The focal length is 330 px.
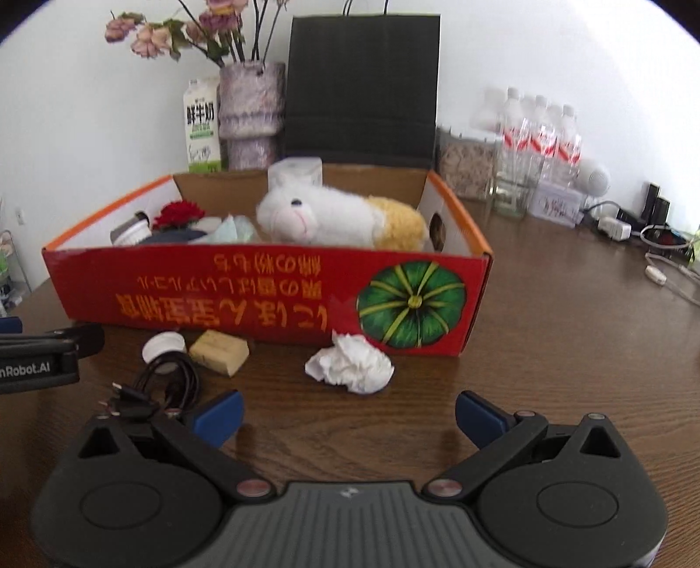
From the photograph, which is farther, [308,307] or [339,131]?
[339,131]

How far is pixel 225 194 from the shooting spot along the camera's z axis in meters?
0.368

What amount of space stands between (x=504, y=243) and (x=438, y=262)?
26.0 centimetres

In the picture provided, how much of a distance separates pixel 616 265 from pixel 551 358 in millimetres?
301

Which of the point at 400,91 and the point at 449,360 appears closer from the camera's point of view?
the point at 449,360

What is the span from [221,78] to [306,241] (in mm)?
508

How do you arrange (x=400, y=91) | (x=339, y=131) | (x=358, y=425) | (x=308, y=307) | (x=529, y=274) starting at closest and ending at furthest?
(x=358, y=425)
(x=308, y=307)
(x=529, y=274)
(x=400, y=91)
(x=339, y=131)

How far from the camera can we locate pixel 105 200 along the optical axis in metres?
0.740

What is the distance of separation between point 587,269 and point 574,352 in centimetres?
19.6

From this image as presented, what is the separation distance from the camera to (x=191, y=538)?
39 mm

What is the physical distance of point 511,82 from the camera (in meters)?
0.456

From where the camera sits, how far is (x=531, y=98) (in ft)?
1.479

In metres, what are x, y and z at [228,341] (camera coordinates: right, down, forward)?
(-0.074, 0.015, 0.187)

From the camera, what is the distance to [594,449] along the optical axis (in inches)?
2.67

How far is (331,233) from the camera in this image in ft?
0.658

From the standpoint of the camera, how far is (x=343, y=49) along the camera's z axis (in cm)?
40.6

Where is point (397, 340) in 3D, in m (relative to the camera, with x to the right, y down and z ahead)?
(0.027, 0.014, 0.191)

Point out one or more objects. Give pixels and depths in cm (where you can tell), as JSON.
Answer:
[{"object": "white lid", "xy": [163, 345], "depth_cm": 18.3}, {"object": "black cable", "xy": [169, 387]}, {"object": "yellow sponge", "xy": [219, 351], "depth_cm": 17.9}, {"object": "crumpled tissue", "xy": [350, 365], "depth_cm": 17.0}]
